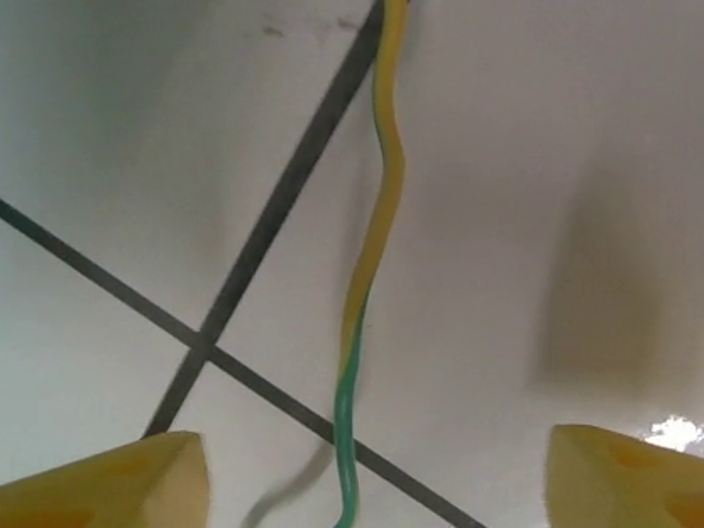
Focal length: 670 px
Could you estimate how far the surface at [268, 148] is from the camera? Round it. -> 0.10 m
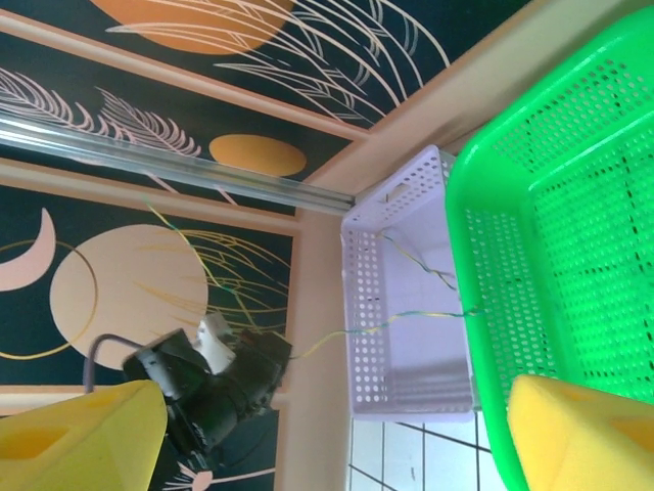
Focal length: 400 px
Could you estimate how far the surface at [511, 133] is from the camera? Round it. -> 0.42 m
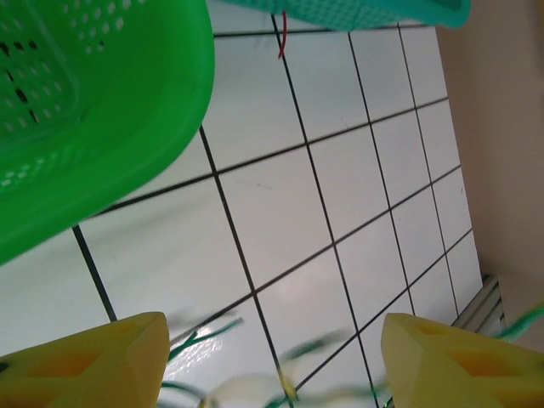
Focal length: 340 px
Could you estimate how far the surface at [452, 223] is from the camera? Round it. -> 0.47 m
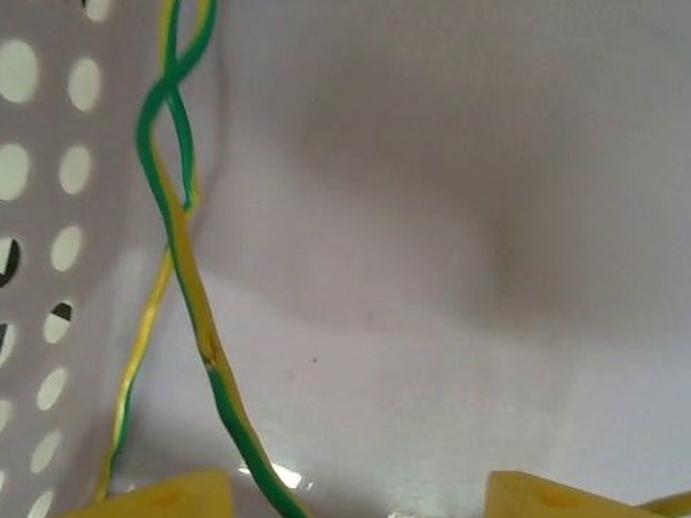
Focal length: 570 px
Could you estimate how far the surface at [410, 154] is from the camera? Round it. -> 0.11 m
